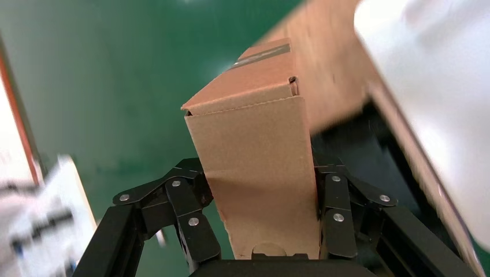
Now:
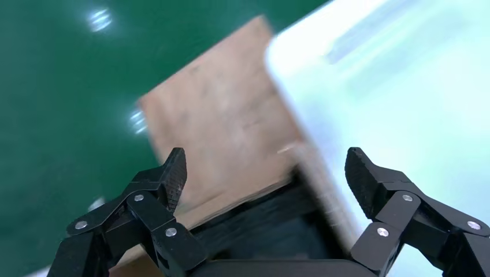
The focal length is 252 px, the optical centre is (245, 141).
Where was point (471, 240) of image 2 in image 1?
on the gripper
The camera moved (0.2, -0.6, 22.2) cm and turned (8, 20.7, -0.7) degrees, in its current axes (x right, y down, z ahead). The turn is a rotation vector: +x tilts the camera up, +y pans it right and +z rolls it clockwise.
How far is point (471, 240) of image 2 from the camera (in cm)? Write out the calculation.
In image 1: it moves with the camera, so can't triangulate
Depth by eye ~ 8.5 cm
